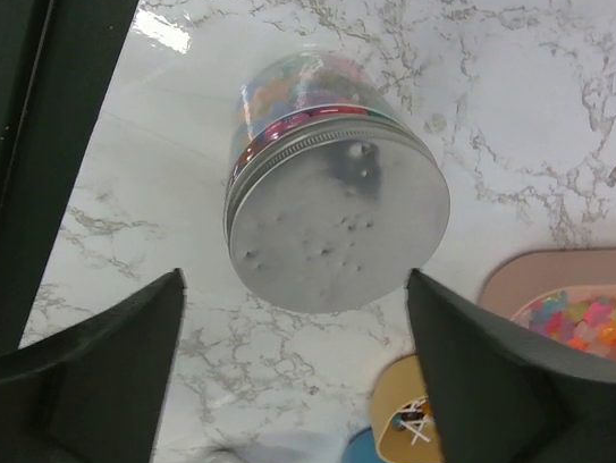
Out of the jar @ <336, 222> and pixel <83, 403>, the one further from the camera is the jar @ <336, 222>.
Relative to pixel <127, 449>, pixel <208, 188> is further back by 16.6 cm.
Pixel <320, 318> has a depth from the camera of 33.6 cm.
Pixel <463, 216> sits 29.7 cm from the camera.
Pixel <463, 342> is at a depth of 9.8 cm.
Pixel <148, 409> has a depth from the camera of 11.1 cm.
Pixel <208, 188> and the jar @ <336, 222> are 12.7 cm apart.
